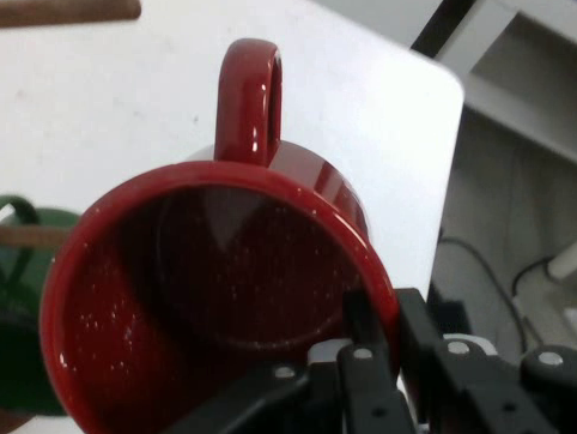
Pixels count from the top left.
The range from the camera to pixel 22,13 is 22.1 cm.
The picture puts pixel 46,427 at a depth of 42.4 cm.
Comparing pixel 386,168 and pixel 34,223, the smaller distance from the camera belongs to pixel 34,223.
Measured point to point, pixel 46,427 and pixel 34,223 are 13.8 cm apart.
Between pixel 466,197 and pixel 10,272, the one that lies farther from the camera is pixel 466,197.
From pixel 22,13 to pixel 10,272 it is 15.2 cm.
